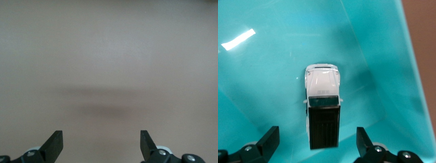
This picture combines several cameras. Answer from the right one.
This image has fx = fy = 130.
In the tool frame, the jeep at pixel [321, 92] is offset from the fingertips by 0.1 inches to the right, 1.7 inches up and 1.0 inches forward.
